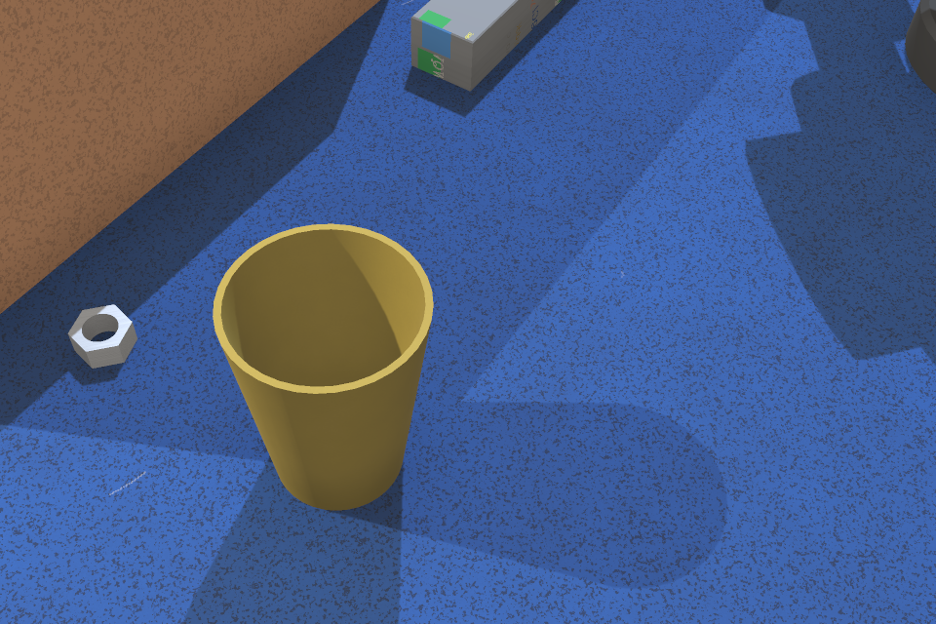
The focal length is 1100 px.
Can you tell if the surface at (323, 543) is closer to the camera than the surface at (104, 201)?
A. Yes
B. No
A
In three-dimensional space, how far apart are the nut at (97, 325) and the cup at (328, 336)?
A. 12.8 centimetres
B. 7.6 centimetres
C. 4.5 centimetres
A
Need depth of the cup at (328, 336) from the camera.
A. 47.9 centimetres
B. 33.2 centimetres
A
Give me the range from the camera to the nut at (97, 325).
A. 19.2 centimetres
B. 31.9 centimetres
C. 53.0 centimetres
D. 11.6 centimetres
C
Where along the depth axis is the surface at (297, 380), counting from the camera?
A. 195.2 centimetres
B. 97.7 centimetres
C. 24.5 centimetres
D. 48.9 centimetres
D
Estimate how far the surface at (752, 114) lies from the surface at (323, 543) in the physical scene.
A. 36.6 centimetres
B. 74.9 centimetres
A
Estimate the camera's range to the surface at (752, 114).
A. 134.3 centimetres
B. 65.4 centimetres
B
